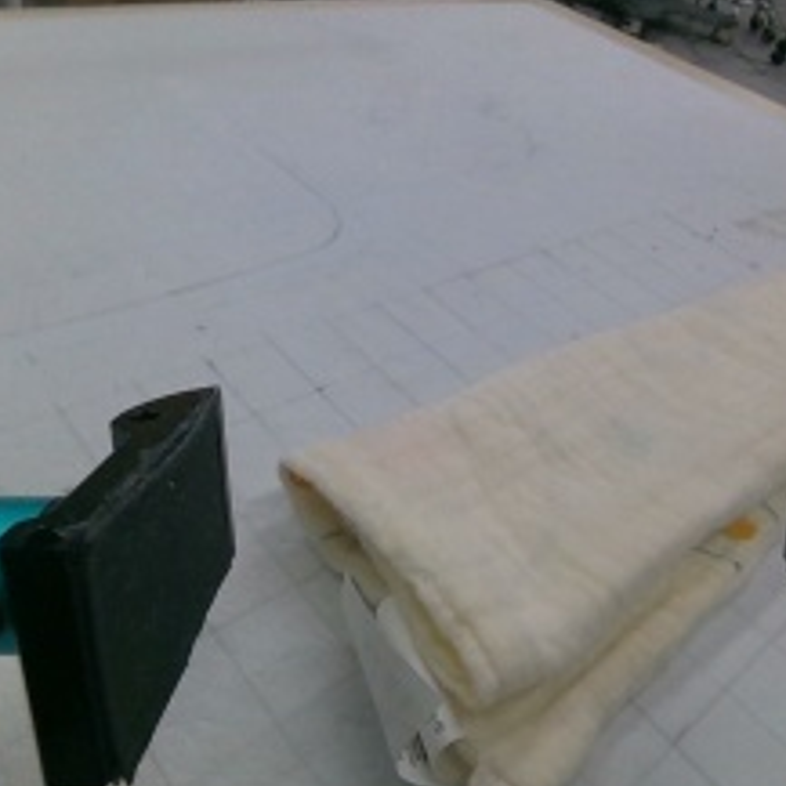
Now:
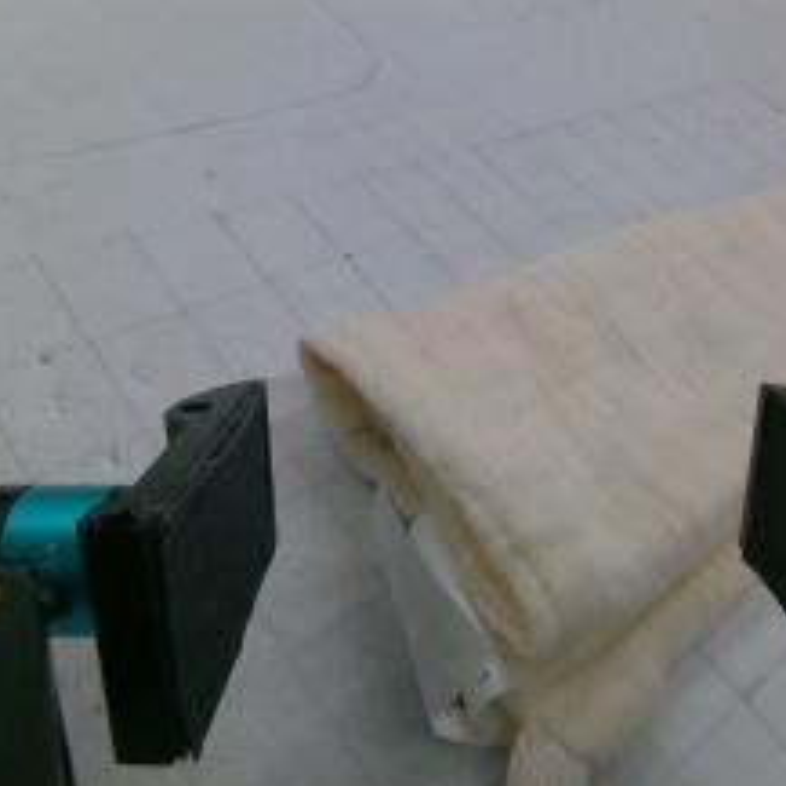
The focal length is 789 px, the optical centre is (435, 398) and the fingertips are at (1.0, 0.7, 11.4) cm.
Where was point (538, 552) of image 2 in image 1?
[477, 619]
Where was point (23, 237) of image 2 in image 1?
[47, 391]
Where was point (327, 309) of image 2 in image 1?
[304, 435]
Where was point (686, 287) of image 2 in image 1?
[607, 396]
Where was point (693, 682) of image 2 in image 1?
[629, 731]
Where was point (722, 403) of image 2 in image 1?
[637, 491]
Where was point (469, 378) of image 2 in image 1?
[419, 483]
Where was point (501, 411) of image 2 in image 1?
[448, 508]
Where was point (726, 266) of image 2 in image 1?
[642, 375]
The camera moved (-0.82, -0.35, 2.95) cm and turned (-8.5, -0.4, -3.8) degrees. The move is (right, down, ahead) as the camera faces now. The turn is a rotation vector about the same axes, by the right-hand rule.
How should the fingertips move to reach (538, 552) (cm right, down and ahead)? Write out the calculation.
Same point in image 1: (477, 619)
Lens distortion: small
Corrected for the turn = (477, 619) rotated by (8.5, 0.4, 3.8) degrees = (471, 499)
Parallax in x = 471 − 538 = -67 px
Pixels from centre = 471 − 435 = 36 px
Depth = (focal length × move right − pixels from centre × move ahead) / parallax = (789 × (-0.82) − 36 × 2.95) / (-67) = (-646.98 − 106.2) / (-67) = -753.18 / (-67) = 11.2 cm
Right of the camera = (x − centre x) × depth / focal length = (538 − 435) × 11.2 / 789 = 1.5 cm
Down from the camera = (y − centre y) × depth / focal length = (552 − 398) × 11.2 / 789 = 2.2 cm
From the fingertips = (right, down, depth) − fingertips = (1.5, 2.2, 11.2) − (1.0, 0.7, 11.4) = (0.5, 1.5, -0.2) cm
Between the fingers? maybe
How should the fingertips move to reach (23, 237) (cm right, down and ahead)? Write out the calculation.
Same point in image 1: (47, 391)
Lens distortion: small
Corrected for the turn = (47, 391) rotated by (8.5, 0.4, 3.8) degrees = (53, 247)
Parallax in x = 53 − 23 = 30 px
Pixels from centre = 53 − 435 = -382 px
Depth = (focal length × move right − pixels from centre × move ahead) / parallax = (789 × (-0.82) − (-382) × 2.95) / 30 = (-646.98 − (-1126.9)) / 30 = 479.92 / 30 = 16.0 cm
Right of the camera = (x − centre x) × depth / focal length = (23 − 435) × 16.0 / 789 = -8.4 cm
Down from the camera = (y − centre y) × depth / focal length = (237 − 398) × 16.0 / 789 = -3.3 cm
From the fingertips = (right, down, depth) − fingertips = (-8.4, -3.3, 16.0) − (1.0, 0.7, 11.4) = (-9.4, -4.0, 4.6) cm
Between the fingers? no
